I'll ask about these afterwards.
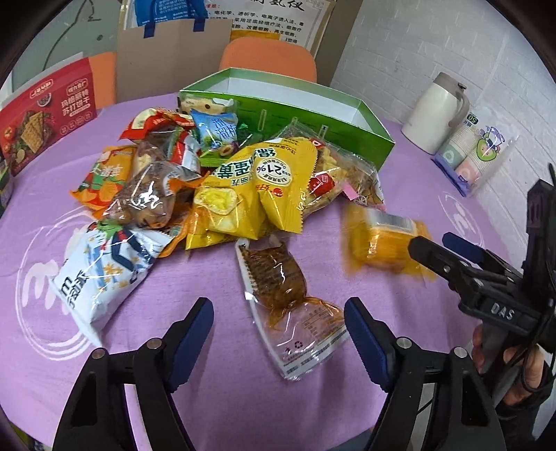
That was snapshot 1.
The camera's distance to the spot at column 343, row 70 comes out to 0.784 meters.
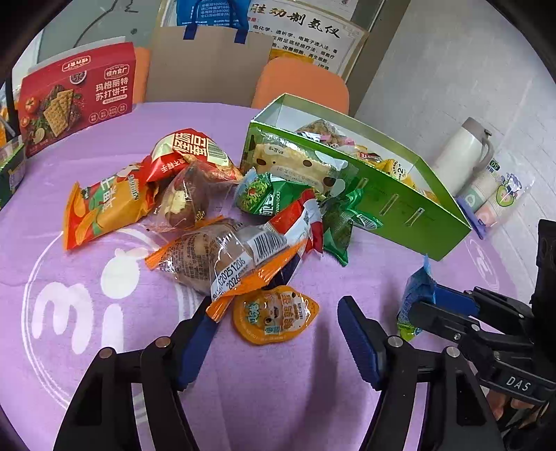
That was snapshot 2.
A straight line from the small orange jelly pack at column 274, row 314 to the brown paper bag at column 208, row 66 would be 0.786 meters long.
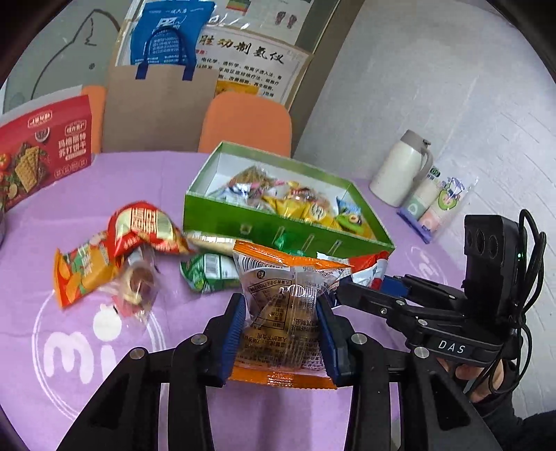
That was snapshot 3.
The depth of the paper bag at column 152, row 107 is 0.538 meters.
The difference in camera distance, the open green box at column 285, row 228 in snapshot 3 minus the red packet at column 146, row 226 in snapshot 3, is 0.055 meters.
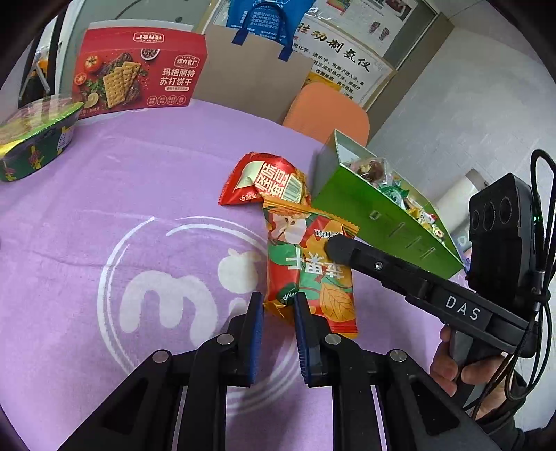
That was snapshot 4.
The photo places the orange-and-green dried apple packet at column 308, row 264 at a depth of 0.132 meters.
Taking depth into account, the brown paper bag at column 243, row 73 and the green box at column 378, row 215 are 0.689 meters apart.
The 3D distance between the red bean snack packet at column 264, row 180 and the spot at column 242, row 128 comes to 0.211 meters.
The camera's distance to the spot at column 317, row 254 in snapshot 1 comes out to 0.180 meters.
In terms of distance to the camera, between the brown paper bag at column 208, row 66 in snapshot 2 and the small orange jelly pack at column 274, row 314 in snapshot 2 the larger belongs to the brown paper bag.
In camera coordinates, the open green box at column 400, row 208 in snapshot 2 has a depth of 0.186 meters.
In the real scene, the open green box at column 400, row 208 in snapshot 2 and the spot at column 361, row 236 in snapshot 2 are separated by 0.049 meters, point to point.
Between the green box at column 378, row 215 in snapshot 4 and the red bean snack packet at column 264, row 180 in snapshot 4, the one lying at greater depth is the green box.
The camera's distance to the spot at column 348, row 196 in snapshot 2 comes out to 0.170 meters.
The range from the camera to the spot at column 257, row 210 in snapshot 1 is 0.127 meters.
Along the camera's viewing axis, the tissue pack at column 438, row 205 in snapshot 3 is 0.487 meters out.
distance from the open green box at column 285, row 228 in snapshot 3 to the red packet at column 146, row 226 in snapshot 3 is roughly 0.146 meters
